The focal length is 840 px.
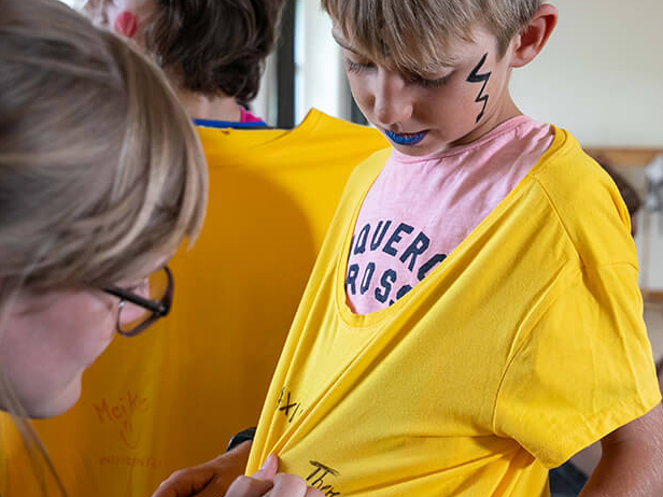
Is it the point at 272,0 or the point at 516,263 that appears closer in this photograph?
the point at 516,263

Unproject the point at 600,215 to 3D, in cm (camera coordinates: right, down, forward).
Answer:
(23, -3, 71)

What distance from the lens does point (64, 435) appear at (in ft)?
3.56

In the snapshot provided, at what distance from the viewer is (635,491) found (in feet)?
2.37

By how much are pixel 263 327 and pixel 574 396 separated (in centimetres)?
51

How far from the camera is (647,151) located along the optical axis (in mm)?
7648

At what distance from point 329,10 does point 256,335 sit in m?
0.47

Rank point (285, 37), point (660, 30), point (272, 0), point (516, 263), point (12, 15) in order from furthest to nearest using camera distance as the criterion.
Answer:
point (660, 30) > point (285, 37) > point (272, 0) > point (516, 263) > point (12, 15)

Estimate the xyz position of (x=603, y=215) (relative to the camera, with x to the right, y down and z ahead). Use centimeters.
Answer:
(24, -3, 71)

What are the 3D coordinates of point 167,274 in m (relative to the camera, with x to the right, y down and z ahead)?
(-0.14, 0.02, 0.73)

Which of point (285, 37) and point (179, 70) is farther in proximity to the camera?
point (285, 37)

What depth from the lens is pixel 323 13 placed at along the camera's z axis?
0.83 metres

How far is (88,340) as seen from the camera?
67cm

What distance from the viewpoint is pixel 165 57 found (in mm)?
1242

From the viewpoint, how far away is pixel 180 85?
1263 millimetres

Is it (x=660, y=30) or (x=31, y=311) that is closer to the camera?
(x=31, y=311)

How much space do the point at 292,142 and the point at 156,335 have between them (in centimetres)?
32

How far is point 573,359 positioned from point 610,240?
0.36ft

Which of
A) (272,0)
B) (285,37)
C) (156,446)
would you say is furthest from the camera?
(285,37)

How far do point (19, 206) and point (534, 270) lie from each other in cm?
41

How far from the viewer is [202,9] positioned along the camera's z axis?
124 cm

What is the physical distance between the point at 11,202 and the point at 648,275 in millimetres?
8062

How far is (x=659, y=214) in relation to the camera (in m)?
7.79
